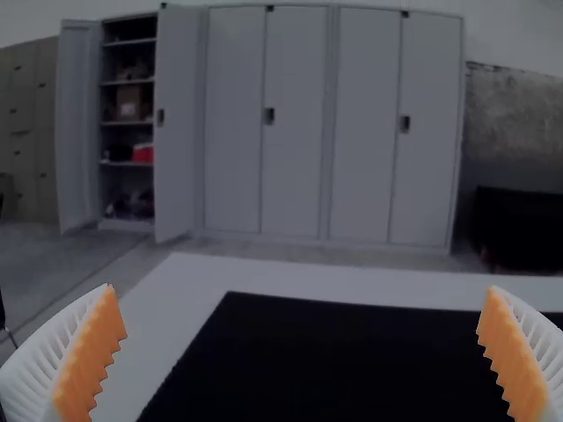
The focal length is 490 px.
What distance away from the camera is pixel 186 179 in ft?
11.762

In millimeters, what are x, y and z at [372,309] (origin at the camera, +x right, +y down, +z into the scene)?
(128, 176, 926)

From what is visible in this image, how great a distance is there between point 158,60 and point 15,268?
1.824 m

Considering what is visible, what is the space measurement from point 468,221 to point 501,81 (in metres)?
1.228

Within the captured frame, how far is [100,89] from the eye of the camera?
3645 millimetres

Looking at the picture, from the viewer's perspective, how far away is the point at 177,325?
0.837 m

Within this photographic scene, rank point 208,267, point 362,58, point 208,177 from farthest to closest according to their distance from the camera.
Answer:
point 208,177 → point 362,58 → point 208,267

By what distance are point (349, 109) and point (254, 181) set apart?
2.917 feet

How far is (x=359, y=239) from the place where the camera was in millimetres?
3616

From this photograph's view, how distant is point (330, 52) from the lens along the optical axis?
3319 millimetres

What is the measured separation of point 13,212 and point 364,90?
3455 millimetres

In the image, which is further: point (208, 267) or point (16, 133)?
point (16, 133)

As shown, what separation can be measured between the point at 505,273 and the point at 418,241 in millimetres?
731

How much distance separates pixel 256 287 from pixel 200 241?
107.04 inches

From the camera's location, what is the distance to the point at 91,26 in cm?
333.4

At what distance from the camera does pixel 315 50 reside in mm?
3328

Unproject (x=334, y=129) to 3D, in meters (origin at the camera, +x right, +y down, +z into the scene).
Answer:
(0.200, -0.648, 3.454)

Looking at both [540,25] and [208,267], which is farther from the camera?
[540,25]

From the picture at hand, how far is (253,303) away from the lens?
0.928 metres

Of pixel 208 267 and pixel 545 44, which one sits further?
pixel 545 44

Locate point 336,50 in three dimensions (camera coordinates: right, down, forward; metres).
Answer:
(0.213, -1.219, 3.310)

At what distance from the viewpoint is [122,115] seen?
3.734m

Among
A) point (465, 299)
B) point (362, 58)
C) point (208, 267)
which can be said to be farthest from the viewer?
point (362, 58)
